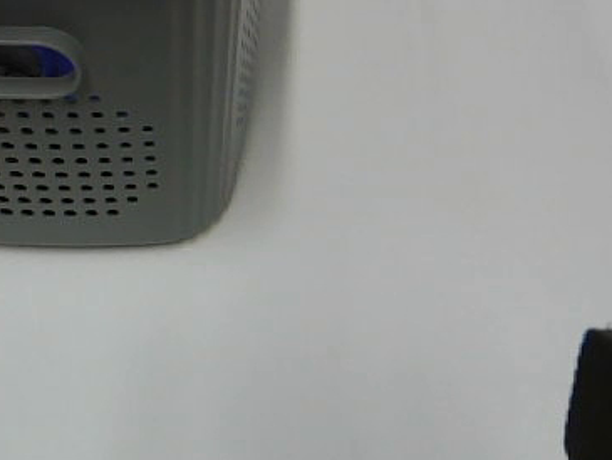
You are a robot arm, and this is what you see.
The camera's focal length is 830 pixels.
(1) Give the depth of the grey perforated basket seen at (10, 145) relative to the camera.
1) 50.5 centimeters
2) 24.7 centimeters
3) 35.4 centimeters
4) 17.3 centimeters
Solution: 3) 35.4 centimeters
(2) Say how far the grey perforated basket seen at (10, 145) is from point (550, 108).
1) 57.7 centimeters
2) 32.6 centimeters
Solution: 2) 32.6 centimeters
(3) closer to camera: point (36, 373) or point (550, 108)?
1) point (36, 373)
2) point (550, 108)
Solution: 1) point (36, 373)
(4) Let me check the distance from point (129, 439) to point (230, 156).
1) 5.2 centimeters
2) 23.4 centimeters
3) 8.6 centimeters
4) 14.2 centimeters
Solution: 4) 14.2 centimeters
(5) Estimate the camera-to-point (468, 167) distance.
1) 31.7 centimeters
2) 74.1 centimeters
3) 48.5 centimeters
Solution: 3) 48.5 centimeters
